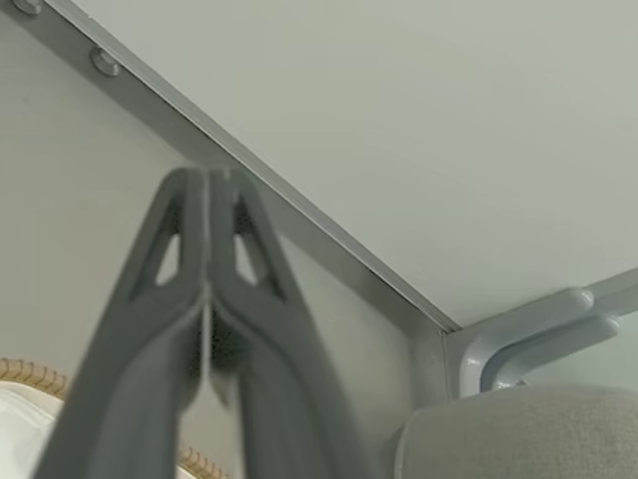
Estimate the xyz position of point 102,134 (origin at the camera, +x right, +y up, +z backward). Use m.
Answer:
(-0.219, 0.107, -0.722)

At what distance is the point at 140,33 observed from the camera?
67.0 centimetres

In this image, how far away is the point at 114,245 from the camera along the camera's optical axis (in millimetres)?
681

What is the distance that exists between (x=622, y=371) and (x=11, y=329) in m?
0.797

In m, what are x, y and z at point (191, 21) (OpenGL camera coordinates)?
(-0.116, 0.204, -0.659)

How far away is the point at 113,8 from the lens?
649 millimetres

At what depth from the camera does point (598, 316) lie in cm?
95.3

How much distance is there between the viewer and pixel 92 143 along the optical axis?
27.80 inches

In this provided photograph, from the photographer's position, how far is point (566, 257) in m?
0.887

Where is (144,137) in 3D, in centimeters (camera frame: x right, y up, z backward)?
(-18.7, 11.1, -77.3)

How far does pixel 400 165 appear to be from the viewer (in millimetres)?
790

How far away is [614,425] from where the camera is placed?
0.622m

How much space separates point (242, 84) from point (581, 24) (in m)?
0.305

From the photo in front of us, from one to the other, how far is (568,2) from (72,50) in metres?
0.476

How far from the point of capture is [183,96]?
2.394 ft

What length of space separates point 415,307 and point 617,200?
0.311m

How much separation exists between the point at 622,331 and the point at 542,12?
48.4 cm
